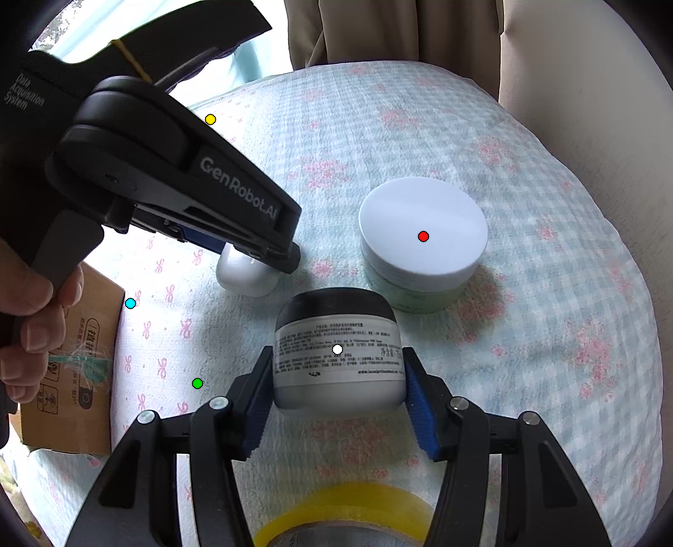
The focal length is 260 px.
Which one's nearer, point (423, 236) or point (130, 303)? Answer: Point (423, 236) is nearer.
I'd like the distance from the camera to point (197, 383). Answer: The camera is 5.7 inches from point (197, 383).
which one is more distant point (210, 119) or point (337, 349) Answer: point (210, 119)
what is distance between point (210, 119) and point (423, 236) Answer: Estimated: 16.6 inches.
